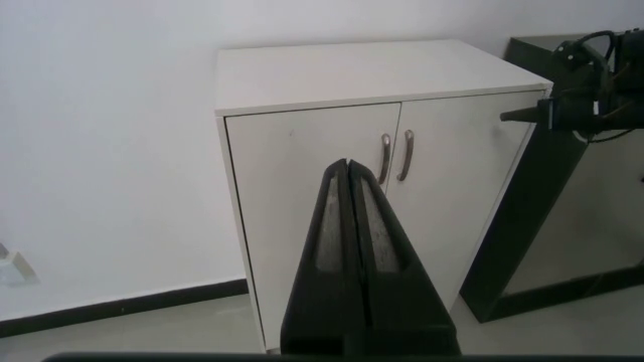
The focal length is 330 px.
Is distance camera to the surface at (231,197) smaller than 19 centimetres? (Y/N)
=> N
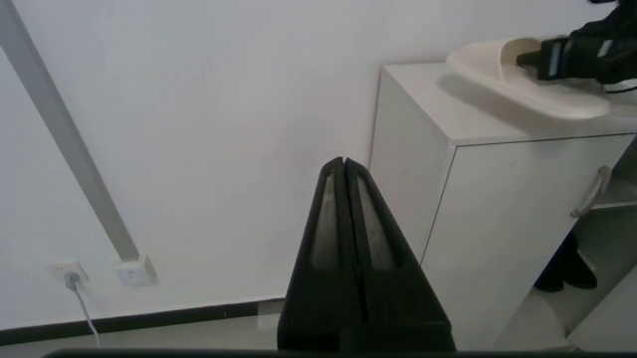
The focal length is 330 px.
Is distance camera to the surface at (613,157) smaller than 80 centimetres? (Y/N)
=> Y
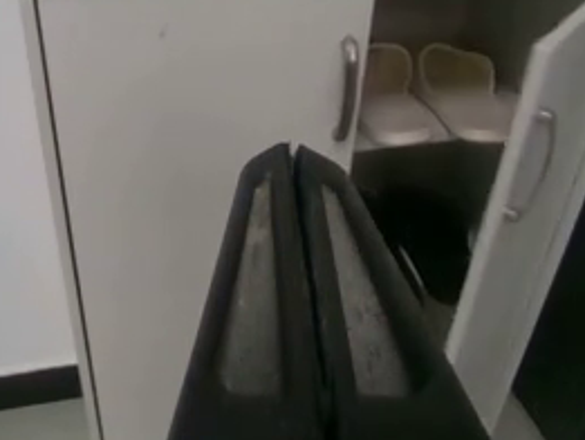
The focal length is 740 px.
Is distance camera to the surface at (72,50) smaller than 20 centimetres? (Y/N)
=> N
